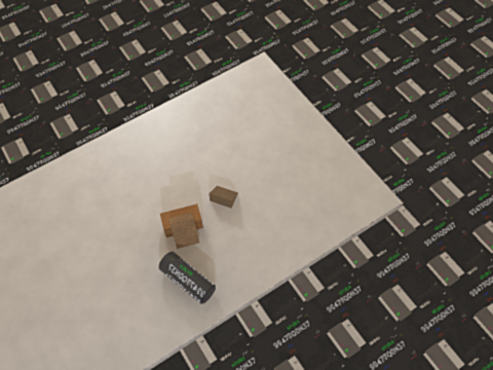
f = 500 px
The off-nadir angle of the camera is 29 deg.
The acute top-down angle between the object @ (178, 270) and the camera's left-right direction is 38 deg.
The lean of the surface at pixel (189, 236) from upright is 22 deg.
